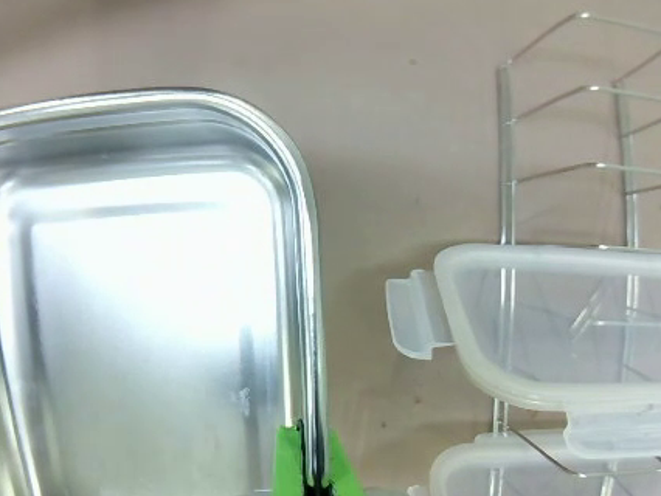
Could you estimate how far point <484, 444> is from the camera? Tell me briefly.
Around 331 mm.
Which is nearer in depth, point <337, 484> or point <542, 351>? Tell me briefly.
Point <337, 484> is the nearer one.
Point <174, 484> is how far from the camera? Tell me briefly.
328 mm or so.
570 mm — is point <474, 34> closer than that to the camera?
Yes.
Q: distance between point <135, 490> and point <542, 351>? Tell me briefly.
Looks like 279 mm.
